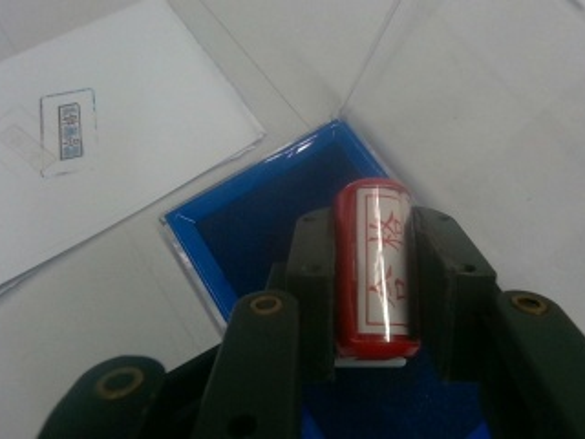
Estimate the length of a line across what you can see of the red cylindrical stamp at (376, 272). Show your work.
True span ≈ 4.2 cm
Opposite edges: (375, 179), (378, 359)
Span in the image = √((378 - 375)² + (359 - 179)²) = 180 px
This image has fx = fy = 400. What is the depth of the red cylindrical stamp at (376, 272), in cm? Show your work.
Depth = focal length · true span / span in the image = 400 · 4.2 / 180 = 9.3 cm
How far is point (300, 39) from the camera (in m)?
0.207
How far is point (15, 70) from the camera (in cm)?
18.8
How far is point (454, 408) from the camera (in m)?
0.133
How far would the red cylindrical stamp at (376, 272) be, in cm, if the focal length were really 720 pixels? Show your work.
Depth = focal length · true span / span in the image = 720 · 4.2 / 180 = 16.8 cm
